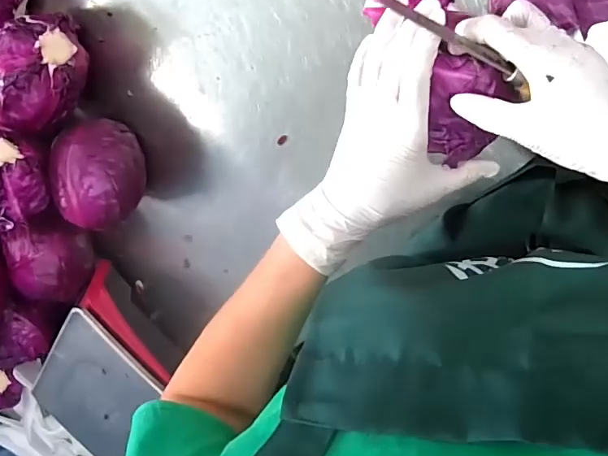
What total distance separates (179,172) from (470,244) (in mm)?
308

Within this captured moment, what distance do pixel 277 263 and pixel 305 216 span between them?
0.128ft

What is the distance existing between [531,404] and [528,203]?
0.226 m

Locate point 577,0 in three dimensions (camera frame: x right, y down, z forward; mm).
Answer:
(212, -177, 320)

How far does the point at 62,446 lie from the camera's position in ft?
2.635

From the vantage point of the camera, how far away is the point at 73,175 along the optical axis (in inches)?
17.24

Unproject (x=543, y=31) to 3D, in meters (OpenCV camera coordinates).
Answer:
(0.140, -0.115, 0.254)

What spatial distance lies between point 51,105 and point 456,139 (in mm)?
376

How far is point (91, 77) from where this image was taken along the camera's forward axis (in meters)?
0.508

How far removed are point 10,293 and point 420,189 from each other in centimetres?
49.6

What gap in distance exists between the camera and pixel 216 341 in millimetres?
346

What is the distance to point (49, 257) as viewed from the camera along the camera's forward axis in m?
0.503

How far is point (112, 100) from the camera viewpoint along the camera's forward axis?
508mm

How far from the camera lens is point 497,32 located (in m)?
0.257

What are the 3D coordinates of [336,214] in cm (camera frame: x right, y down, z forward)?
(2.2, -0.9, 33.6)

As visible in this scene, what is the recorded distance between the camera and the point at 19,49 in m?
0.398

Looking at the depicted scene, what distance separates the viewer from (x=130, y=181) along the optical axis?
0.478m
